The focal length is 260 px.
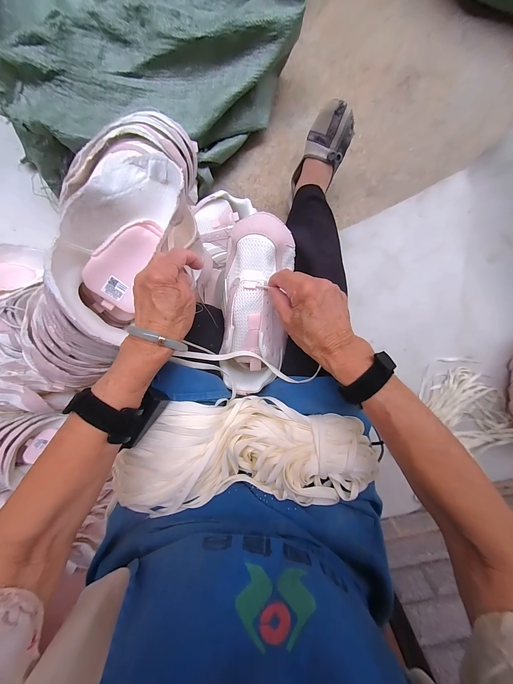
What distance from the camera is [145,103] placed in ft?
1.77

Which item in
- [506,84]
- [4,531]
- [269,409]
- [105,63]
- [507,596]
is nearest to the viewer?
[507,596]

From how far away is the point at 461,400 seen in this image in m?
0.68

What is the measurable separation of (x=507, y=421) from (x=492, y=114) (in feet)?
2.44

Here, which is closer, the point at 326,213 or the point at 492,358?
the point at 326,213

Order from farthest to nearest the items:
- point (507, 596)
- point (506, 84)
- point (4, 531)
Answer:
1. point (506, 84)
2. point (4, 531)
3. point (507, 596)

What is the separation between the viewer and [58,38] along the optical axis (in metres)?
0.47

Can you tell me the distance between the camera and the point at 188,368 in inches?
13.22

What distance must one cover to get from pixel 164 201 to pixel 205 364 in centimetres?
21.5

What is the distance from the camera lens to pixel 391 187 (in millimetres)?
664

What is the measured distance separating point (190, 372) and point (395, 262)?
23.47 inches

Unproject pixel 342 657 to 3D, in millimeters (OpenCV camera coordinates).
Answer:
(59, 216, 179)

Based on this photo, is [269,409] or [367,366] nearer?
[367,366]

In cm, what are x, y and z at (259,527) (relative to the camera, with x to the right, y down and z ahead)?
(0.3, 22.5, 31.7)

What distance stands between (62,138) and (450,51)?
2.942 feet

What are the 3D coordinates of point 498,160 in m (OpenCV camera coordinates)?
(0.553, -0.416, 0.600)

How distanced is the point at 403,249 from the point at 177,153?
1.812ft

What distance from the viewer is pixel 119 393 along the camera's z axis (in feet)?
0.82

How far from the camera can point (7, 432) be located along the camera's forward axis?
0.65 meters

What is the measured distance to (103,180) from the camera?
0.916 ft

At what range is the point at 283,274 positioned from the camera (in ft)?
0.96

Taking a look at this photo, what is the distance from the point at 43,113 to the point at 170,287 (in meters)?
0.53

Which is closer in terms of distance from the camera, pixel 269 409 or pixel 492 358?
pixel 269 409
